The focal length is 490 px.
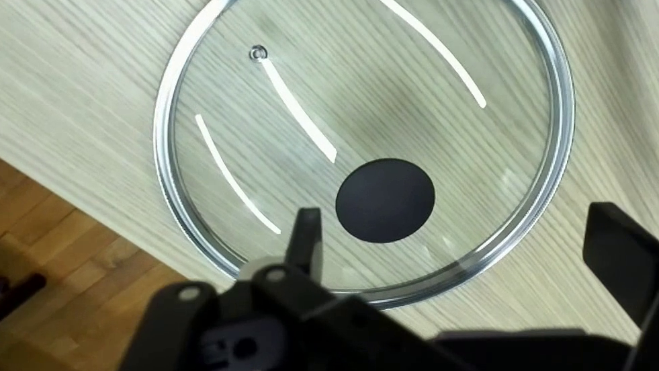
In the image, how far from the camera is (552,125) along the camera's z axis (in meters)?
0.346

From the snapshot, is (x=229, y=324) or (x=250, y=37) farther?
(x=250, y=37)

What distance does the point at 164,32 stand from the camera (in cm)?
29.5

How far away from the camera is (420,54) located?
1.021 feet

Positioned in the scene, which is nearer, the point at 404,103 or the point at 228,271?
the point at 404,103

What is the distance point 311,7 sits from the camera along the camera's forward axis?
29.1 centimetres

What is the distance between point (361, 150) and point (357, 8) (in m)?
0.096

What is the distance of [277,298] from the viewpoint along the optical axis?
11.0cm

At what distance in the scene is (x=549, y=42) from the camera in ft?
1.021

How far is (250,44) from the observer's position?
30.1cm

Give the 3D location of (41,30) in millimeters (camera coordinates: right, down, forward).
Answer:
(-164, -89, 291)

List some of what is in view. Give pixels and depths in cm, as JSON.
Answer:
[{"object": "lid", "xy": [371, 100], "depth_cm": 32.6}]

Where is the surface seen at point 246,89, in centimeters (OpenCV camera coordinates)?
(-5.3, -6.1, 31.7)

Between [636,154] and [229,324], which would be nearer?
[229,324]

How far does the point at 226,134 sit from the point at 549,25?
0.726 ft

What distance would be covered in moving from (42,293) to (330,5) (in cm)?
140.9

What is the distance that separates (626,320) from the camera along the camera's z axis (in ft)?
1.521

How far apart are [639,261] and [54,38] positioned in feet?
1.023
